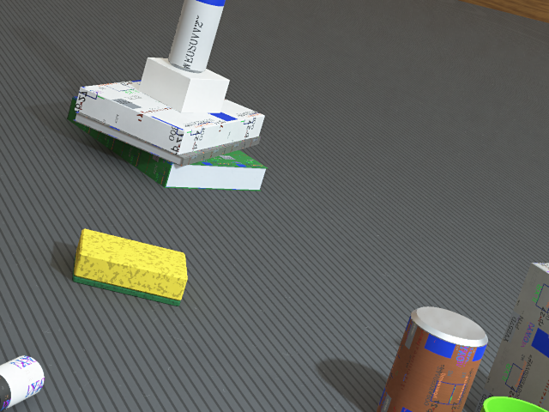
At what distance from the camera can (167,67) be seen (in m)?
1.774

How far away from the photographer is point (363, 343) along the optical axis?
4.583ft

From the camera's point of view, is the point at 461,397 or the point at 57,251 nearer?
the point at 461,397

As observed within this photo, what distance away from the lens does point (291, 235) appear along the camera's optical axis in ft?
5.484

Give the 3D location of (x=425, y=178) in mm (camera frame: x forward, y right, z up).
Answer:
(2162, 247, 44)

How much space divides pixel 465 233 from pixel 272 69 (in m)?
0.838

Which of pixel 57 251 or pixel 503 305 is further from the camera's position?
pixel 503 305

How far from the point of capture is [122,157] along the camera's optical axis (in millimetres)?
1770

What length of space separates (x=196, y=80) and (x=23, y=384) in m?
0.793

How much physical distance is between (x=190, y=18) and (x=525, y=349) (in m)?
0.730

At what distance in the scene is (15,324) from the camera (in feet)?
3.910

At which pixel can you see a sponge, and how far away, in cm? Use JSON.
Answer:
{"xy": [129, 268], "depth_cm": 132.2}

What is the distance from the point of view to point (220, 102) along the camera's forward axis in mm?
1818

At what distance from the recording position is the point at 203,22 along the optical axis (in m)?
1.761

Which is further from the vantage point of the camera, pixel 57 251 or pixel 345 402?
pixel 57 251

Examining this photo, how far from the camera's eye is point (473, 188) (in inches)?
86.58

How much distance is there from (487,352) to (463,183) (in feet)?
2.498

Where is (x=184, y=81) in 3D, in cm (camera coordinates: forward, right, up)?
(175.6, -12.0, 16.6)
